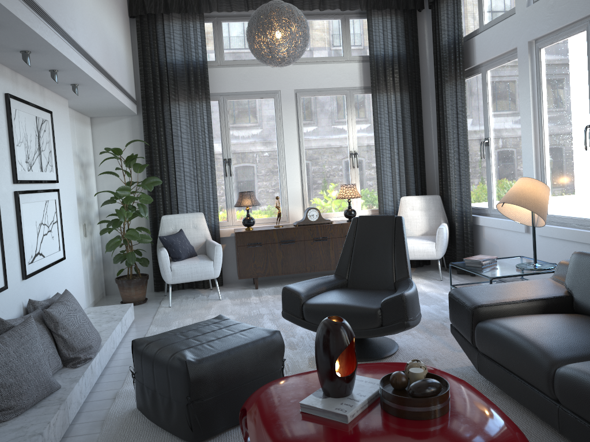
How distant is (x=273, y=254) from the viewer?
519 cm

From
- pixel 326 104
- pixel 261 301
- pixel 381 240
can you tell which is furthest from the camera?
pixel 326 104

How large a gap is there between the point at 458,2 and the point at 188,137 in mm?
3019

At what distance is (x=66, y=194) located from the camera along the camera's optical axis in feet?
13.1

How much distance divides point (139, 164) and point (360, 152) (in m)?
2.44

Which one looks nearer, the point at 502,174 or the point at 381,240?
the point at 381,240

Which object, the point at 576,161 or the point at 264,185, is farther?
the point at 264,185

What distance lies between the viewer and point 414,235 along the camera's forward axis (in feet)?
18.4

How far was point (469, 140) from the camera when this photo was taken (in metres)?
5.30

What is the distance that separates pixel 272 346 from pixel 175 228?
2973mm

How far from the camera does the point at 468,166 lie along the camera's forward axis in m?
5.05

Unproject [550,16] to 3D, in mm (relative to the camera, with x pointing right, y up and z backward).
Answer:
(1914, 1376, -3824)

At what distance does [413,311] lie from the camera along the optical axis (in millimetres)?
2890

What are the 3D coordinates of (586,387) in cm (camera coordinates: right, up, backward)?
(104, -67, -181)

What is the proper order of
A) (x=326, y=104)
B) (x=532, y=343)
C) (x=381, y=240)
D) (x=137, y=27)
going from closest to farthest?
(x=532, y=343) → (x=381, y=240) → (x=137, y=27) → (x=326, y=104)

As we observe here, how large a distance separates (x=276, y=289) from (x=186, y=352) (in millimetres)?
2889

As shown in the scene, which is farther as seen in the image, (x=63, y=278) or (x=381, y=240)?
(x=63, y=278)

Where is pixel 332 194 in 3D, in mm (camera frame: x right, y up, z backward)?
(421, 72, -5785)

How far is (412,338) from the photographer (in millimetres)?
3382

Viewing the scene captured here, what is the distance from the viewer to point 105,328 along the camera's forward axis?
142 inches

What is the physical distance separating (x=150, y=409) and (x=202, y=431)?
35 cm

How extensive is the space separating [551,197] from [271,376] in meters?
2.82

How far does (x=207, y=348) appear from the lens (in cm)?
235
